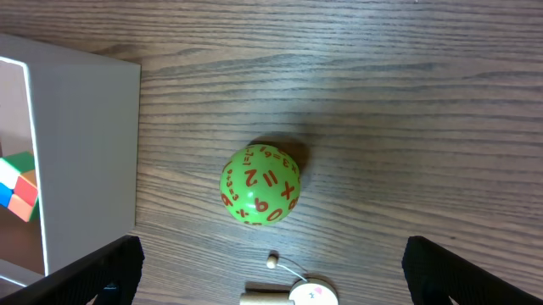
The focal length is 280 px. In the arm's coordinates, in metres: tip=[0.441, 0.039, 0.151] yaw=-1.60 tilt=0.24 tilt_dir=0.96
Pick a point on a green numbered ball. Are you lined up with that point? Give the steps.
Green numbered ball: pixel (260, 170)
Where the gripper would land: (305, 139)
Offset right in the picture ≈ -0.027 m
Offset up in the picture ≈ -0.010 m
Picture right, in the arm's axes = (cos(yaw), sin(yaw)) = (cos(-1.60), sin(-1.60)) = (-0.029, -1.000)
Picture up, in the arm's axes = (-sin(yaw), cos(yaw)) = (1.000, -0.029)
Move = offset right × picture right + offset up × picture up = -0.027 × (-0.029, -1.000) + (-0.010) × (1.000, -0.029) = (-0.009, 0.027) m
Target = tip + move = (0.441, 0.039) + (-0.009, 0.027) = (0.432, 0.066) m
Distance to move = √((-0.009)² + 0.027²) = 0.028 m
Lined up (within 0.02 m)? 0.028 ≥ 0.02, so no
